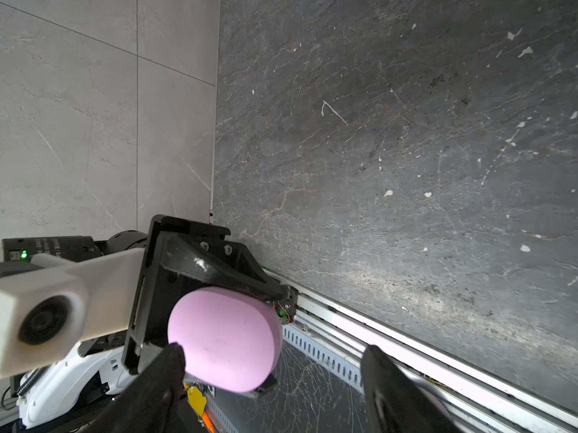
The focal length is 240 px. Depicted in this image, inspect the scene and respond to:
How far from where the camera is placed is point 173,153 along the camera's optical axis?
67.0 centimetres

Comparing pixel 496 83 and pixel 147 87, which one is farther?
pixel 147 87

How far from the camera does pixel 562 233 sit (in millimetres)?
275

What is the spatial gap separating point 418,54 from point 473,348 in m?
0.374

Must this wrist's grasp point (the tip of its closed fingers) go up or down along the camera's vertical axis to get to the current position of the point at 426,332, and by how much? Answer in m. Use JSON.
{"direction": "down", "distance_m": 0.105}

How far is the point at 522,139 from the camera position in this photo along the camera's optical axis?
0.952 ft

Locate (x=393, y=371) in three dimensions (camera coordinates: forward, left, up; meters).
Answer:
(0.077, -0.032, -0.045)

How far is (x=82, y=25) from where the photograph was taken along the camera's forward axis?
486 millimetres

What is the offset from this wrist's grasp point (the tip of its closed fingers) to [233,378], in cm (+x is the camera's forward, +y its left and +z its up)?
(2.2, 2.0, -2.3)

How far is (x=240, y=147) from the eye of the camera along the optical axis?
605 millimetres

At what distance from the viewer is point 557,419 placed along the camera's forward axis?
0.285m

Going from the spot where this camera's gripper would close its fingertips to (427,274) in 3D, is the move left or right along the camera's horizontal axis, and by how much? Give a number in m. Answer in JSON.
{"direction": "right", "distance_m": 0.202}

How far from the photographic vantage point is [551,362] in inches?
11.22

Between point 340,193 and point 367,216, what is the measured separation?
60mm

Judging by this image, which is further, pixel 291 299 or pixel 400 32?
pixel 291 299

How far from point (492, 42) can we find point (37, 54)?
0.748m

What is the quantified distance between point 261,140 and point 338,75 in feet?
0.686

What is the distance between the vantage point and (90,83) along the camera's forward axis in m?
0.509

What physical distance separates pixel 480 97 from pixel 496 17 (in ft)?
0.264

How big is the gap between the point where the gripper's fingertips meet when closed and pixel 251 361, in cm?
2.7

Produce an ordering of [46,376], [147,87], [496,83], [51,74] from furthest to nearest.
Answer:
[147,87] → [51,74] → [46,376] → [496,83]

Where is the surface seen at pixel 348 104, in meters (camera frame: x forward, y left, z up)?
(0.417, -0.098, 0.177)

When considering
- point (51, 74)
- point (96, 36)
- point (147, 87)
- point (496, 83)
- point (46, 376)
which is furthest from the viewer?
point (147, 87)

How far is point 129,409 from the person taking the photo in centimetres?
6.0

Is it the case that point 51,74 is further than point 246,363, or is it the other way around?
point 51,74

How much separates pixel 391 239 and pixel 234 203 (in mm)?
396

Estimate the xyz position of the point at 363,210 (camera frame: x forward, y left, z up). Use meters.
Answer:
(0.409, -0.122, 0.008)
